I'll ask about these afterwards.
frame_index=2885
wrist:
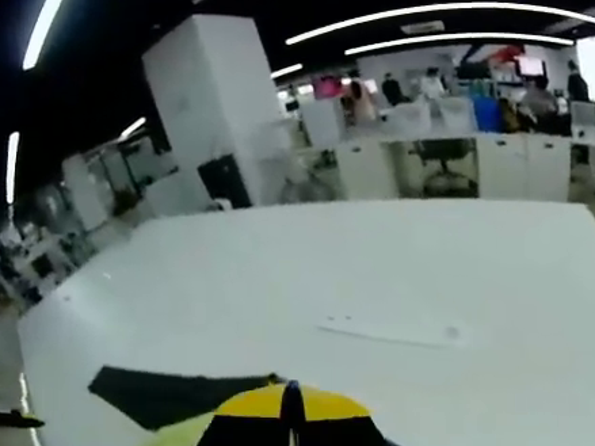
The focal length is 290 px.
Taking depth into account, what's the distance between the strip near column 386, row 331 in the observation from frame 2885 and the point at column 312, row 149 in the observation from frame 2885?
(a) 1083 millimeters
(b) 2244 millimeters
b
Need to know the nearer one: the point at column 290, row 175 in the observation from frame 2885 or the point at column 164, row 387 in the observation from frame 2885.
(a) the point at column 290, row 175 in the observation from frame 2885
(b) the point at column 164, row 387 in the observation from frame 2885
b
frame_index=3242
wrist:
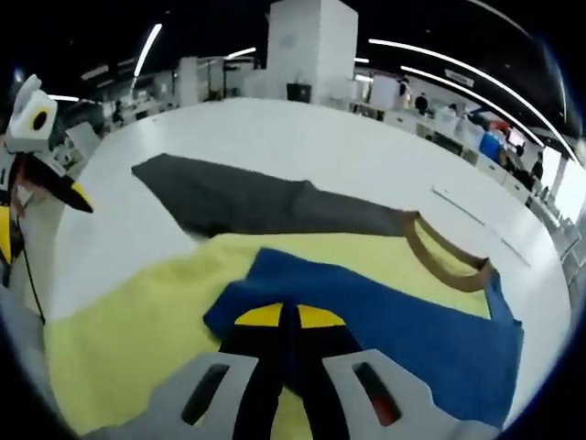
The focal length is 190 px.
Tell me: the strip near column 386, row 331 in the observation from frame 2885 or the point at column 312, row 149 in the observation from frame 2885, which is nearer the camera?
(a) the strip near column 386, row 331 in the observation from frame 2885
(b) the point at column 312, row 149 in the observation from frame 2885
a
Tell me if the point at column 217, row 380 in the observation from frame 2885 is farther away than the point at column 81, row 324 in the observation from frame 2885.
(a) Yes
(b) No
b
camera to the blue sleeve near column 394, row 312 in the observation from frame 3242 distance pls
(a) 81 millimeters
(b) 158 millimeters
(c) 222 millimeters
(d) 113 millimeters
d
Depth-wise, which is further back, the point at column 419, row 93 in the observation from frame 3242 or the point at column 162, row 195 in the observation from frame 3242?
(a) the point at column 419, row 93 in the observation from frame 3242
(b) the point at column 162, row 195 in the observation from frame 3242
a
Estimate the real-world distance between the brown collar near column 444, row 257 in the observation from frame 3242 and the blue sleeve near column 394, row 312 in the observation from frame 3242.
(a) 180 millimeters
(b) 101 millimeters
b
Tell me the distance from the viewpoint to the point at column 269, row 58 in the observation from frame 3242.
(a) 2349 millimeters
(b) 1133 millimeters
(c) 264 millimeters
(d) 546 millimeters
a
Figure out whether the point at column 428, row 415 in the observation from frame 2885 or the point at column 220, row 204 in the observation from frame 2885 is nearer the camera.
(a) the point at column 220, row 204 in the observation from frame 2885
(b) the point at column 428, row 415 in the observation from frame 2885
b
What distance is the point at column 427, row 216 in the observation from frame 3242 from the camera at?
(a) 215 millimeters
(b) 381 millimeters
a
